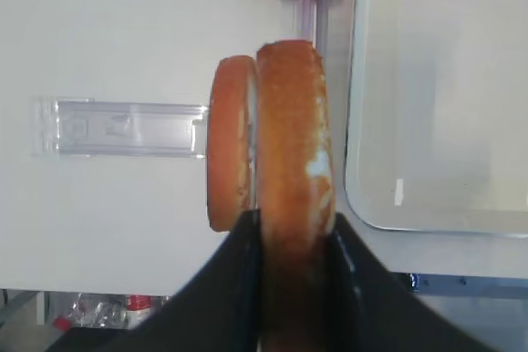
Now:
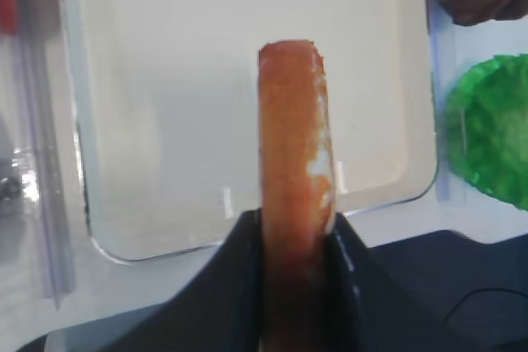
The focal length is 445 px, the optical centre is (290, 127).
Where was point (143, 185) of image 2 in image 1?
[396, 154]
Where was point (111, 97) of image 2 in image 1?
[383, 63]
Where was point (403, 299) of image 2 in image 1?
on the gripper
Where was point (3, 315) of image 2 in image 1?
hidden
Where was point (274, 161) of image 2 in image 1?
moved
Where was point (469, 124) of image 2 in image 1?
out of view
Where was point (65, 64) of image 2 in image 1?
[348, 27]
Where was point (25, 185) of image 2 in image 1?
hidden
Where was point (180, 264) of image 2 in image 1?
[417, 238]
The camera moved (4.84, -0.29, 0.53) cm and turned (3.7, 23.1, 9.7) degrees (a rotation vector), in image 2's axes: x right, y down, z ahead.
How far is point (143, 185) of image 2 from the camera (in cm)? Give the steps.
In image 1: (396, 154)
Lens distortion: small
With the camera's turn undone = (396, 154) rotated by (-3.7, -23.1, -9.7) degrees = (220, 180)
Shift in x = 220 - 143 = 77 px
Pixels from centre = 220 - 290 = -70 px
Depth = (focal length * move right - pixels from centre * move ahead) / shift = (445 * 4.84 - (-70) * 0.53) / 77 = (2153.8 - (-37.1)) / 77 = 2190.9 / 77 = 28.5 cm
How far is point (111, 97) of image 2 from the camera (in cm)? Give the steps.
In image 1: (383, 63)
Lens distortion: small
With the camera's turn undone = (383, 63) rotated by (-3.7, -23.1, -9.7) degrees = (192, 93)
Shift in x = 192 - 111 = 81 px
Pixels from centre = 192 - 290 = -98 px
Depth = (focal length * move right - pixels from centre * move ahead) / shift = (445 * 4.84 - (-98) * 0.53) / 81 = (2153.8 - (-51.94)) / 81 = 2205.74 / 81 = 27.2 cm
